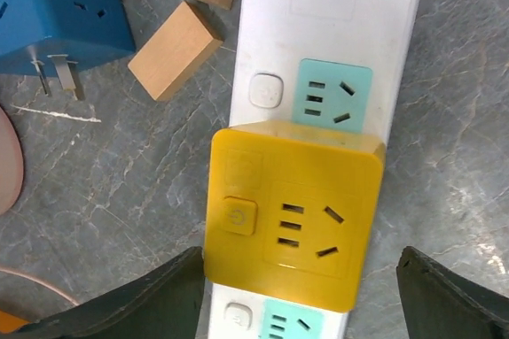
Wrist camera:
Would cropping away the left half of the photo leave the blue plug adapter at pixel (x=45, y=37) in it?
No.

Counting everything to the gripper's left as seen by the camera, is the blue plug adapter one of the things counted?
Yes.

